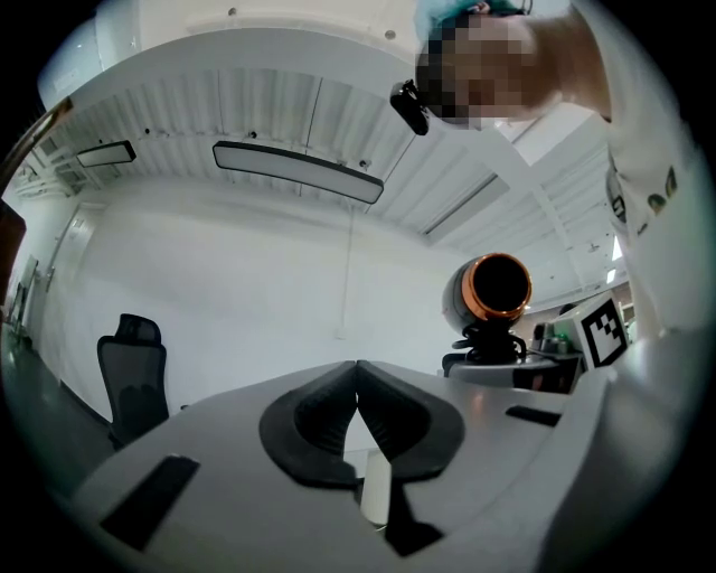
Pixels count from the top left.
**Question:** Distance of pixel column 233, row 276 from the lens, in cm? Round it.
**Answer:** It's about 109 cm away.

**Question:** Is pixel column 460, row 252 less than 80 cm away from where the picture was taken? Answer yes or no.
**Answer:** No

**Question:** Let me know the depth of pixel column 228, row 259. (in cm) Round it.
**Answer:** Its depth is about 111 cm.

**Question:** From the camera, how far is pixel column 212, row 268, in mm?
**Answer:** It's roughly 1048 mm from the lens.

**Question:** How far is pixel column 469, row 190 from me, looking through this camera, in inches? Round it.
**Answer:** That's 49 in.

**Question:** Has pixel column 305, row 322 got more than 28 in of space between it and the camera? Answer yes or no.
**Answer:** Yes

